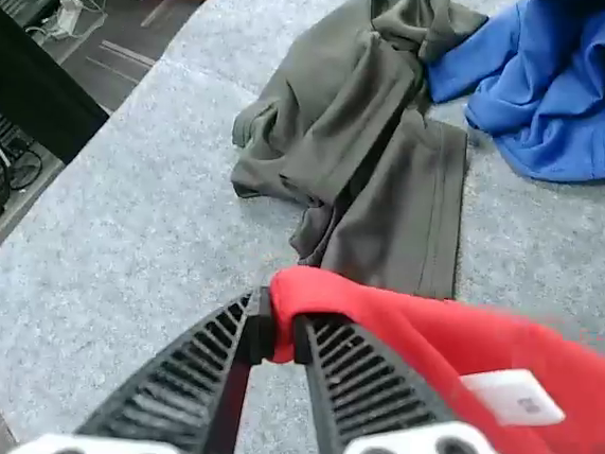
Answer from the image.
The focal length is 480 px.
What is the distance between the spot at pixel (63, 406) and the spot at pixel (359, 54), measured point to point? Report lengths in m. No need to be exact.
Approximately 0.30 meters.
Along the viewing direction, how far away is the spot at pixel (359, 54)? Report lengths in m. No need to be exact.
Approximately 0.32 meters.
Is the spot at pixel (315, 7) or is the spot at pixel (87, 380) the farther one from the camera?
The spot at pixel (315, 7).
